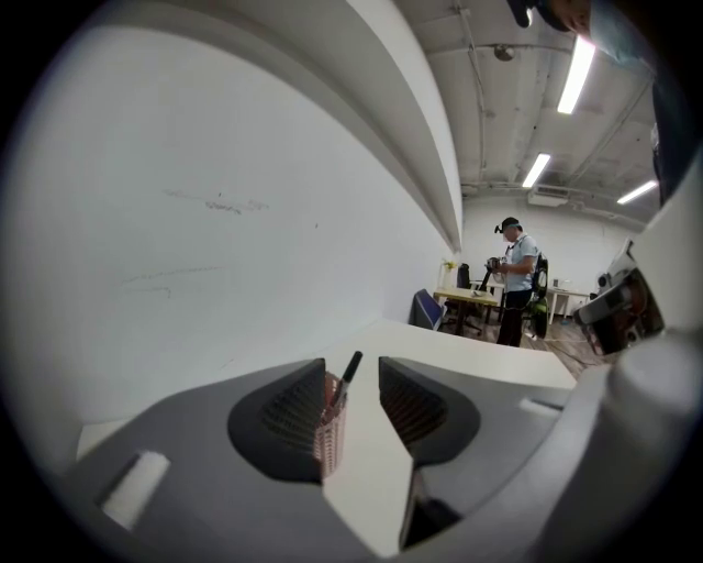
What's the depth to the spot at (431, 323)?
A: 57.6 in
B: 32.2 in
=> B
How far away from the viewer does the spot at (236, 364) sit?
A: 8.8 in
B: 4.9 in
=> A
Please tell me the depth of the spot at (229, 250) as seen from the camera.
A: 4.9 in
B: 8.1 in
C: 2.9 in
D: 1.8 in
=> B
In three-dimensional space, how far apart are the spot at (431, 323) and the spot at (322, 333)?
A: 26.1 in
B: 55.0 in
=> A
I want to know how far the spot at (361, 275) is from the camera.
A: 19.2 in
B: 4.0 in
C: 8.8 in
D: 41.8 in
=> A
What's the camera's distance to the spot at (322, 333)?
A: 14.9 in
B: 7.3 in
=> A
